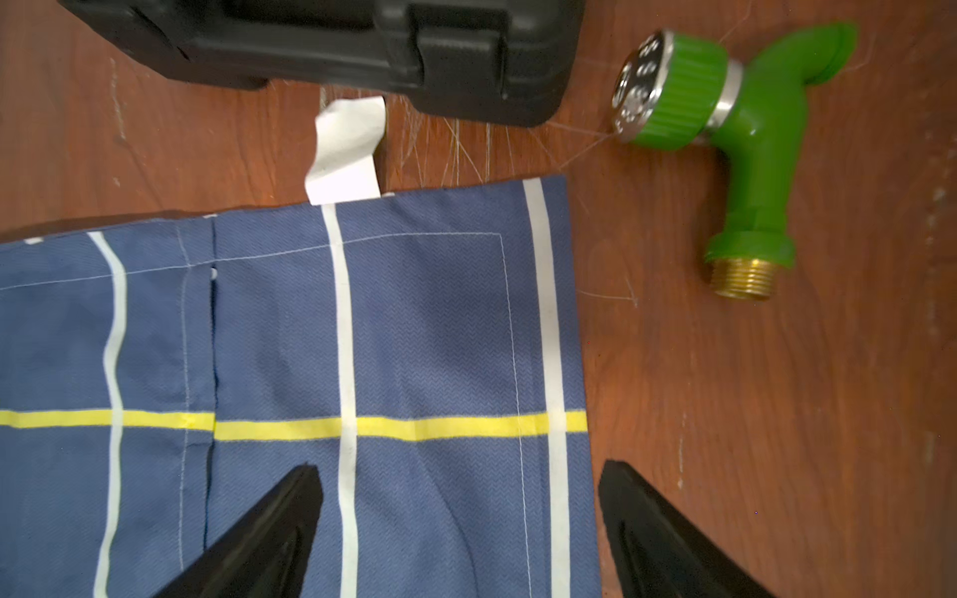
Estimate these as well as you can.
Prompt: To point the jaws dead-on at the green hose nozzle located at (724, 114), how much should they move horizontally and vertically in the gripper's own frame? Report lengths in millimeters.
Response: Move the gripper 104 mm to the right and 88 mm up.

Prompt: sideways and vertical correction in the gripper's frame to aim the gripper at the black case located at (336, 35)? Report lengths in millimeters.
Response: To center the black case located at (336, 35) on the tool axis, the gripper moves 58 mm to the left and 117 mm up.

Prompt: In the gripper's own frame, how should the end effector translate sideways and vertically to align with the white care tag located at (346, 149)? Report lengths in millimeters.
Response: To line the gripper up with the white care tag located at (346, 149) in its own frame, it should move 68 mm to the left and 72 mm up.

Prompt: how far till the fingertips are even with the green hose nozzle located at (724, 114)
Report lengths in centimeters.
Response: It's 9.1 cm.

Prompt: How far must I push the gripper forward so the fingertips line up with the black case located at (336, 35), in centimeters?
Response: About 11.5 cm, forward only.

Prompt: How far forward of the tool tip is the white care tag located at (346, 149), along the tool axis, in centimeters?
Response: Roughly 13.6 cm.

